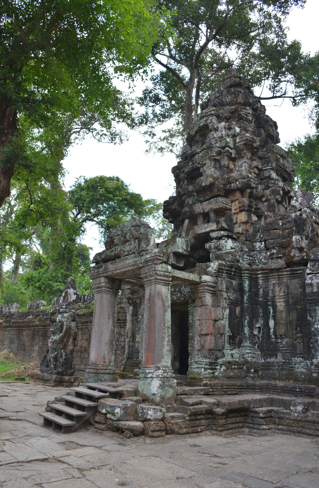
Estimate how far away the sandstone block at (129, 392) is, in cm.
591.8
